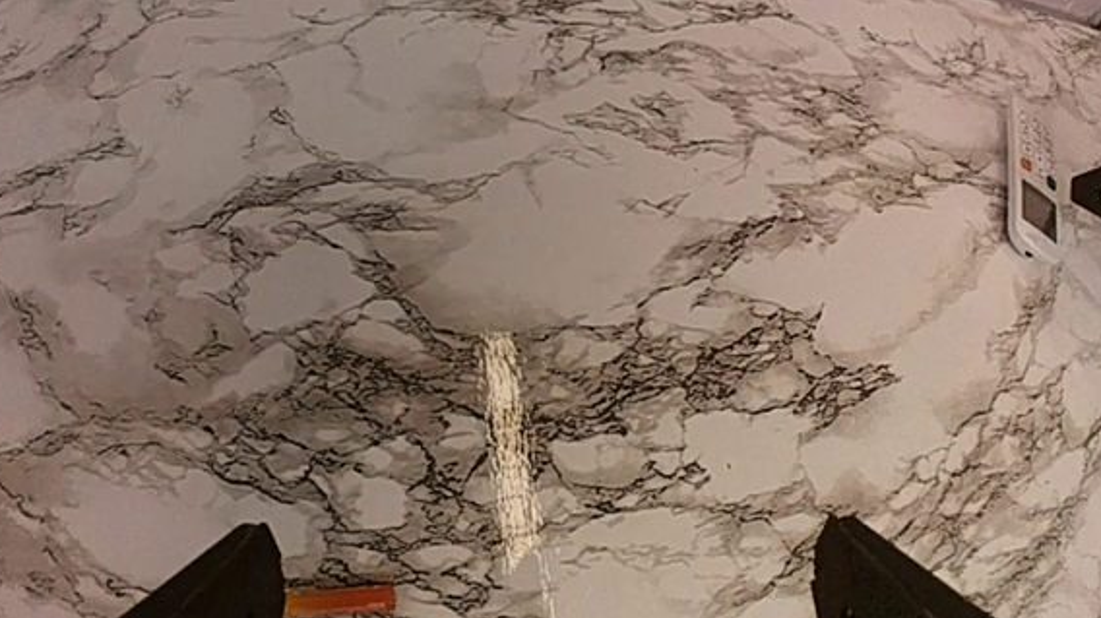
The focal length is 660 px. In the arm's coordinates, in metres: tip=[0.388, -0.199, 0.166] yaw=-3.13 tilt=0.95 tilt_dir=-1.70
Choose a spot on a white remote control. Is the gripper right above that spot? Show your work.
White remote control: pixel (1036, 214)
Spot straight below the gripper: (473, 569)
Gap right in the picture ≈ 0.354 m
Gap up in the picture ≈ 0.174 m
Picture right, in the arm's axes = (cos(yaw), sin(yaw)) = (cos(-3.13), sin(-3.13)) = (-1.000, -0.012)
Picture up, in the arm's axes = (-sin(yaw), cos(yaw)) = (0.012, -1.000)
Move = gap right · picture right + gap up · picture up = 0.354 · (-1.000, -0.012) + 0.174 · (0.012, -1.000) = (-0.352, -0.178) m
Goal = tip + move = (0.388, -0.199) + (-0.352, -0.178) = (0.036, -0.377) m
Distance to move = √((-0.352)² + (-0.178)²) = 0.394 m
Lined up (within 0.02 m)? 0.394 ≥ 0.02, so no
